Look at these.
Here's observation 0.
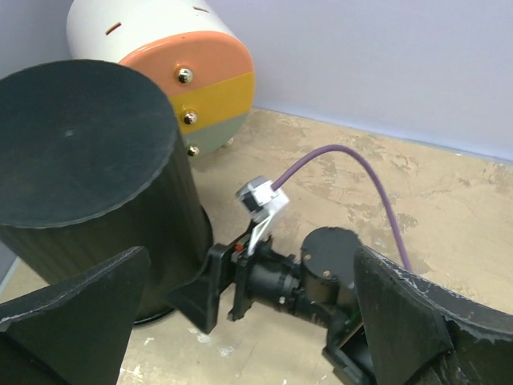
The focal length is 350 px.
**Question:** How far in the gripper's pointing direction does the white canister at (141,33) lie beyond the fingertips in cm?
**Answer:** 32.7 cm

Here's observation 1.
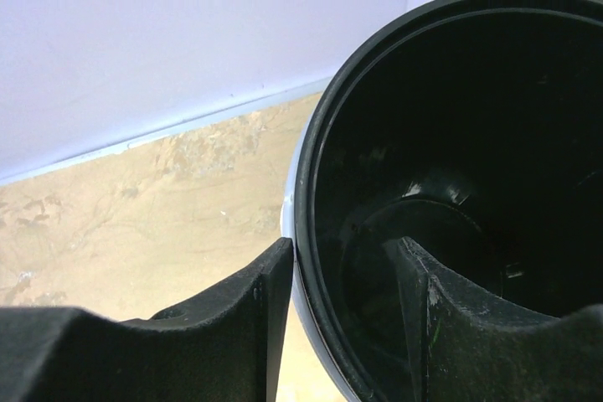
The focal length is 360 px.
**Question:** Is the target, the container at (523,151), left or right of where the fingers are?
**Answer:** right

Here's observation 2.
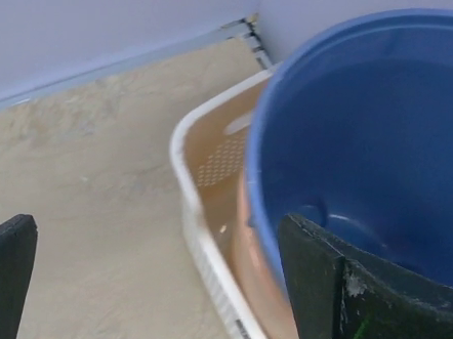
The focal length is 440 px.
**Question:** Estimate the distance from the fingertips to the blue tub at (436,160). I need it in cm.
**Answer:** 32.9 cm

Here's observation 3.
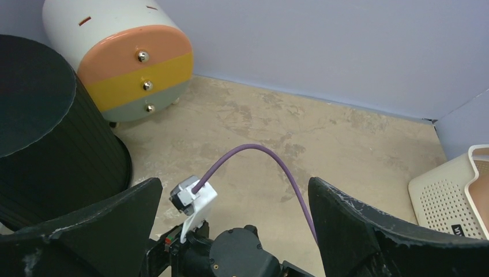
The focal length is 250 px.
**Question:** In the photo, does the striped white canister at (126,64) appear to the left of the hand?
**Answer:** yes

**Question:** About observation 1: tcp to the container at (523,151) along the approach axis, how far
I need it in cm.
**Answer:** 9.7 cm

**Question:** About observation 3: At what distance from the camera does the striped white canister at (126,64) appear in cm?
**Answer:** 42.9 cm

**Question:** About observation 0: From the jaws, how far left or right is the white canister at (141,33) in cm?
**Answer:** 14.2 cm left

